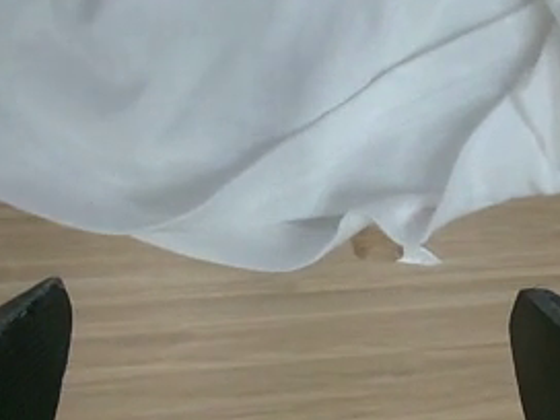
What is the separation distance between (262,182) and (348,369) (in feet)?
0.281

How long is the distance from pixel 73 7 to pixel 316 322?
14.2 cm

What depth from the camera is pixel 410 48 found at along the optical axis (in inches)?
11.32

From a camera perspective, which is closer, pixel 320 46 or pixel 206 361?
pixel 320 46

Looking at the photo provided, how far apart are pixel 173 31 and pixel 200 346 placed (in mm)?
115

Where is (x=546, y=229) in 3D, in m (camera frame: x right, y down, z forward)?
(0.107, 0.008, 0.319)

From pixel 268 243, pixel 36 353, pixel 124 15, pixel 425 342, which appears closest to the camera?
pixel 36 353

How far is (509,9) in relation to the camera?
0.957 ft

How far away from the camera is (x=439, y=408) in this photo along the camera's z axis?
330mm

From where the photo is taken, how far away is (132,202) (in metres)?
0.281

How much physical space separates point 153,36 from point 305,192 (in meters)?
0.075

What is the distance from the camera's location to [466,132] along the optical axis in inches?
11.71

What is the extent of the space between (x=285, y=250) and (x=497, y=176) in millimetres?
82

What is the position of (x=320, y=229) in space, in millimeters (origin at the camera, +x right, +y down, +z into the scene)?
(15, 7, 292)

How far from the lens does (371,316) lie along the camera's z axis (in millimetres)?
313

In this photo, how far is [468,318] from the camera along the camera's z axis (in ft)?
1.055

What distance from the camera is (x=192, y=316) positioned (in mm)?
298

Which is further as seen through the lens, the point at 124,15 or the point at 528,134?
the point at 528,134

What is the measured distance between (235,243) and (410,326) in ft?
0.264

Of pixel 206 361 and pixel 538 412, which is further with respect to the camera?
pixel 206 361

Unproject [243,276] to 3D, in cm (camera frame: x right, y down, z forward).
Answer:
(-1.3, 2.5, 29.9)

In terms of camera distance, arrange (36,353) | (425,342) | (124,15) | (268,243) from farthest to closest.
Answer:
(425,342) → (268,243) → (124,15) → (36,353)

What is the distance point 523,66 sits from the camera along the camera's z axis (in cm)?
29.8
